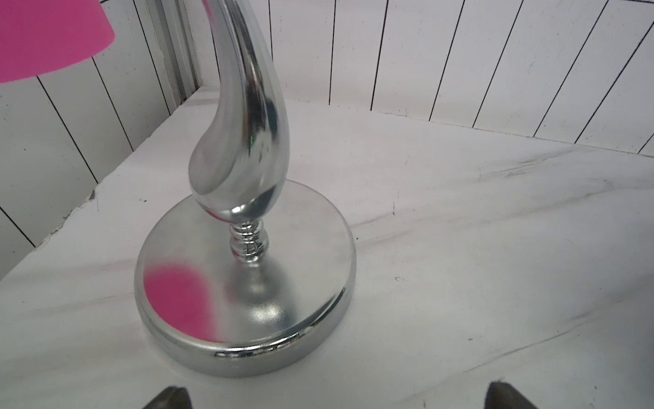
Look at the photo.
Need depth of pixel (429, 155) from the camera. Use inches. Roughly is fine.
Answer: Approximately 13 inches
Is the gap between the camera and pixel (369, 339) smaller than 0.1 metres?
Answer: No
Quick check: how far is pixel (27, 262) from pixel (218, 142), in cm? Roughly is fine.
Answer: Approximately 18 centimetres
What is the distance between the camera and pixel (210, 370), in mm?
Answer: Approximately 167 millimetres
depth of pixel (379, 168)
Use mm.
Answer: Approximately 315 millimetres
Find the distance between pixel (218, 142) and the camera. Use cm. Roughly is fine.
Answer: Approximately 14 centimetres
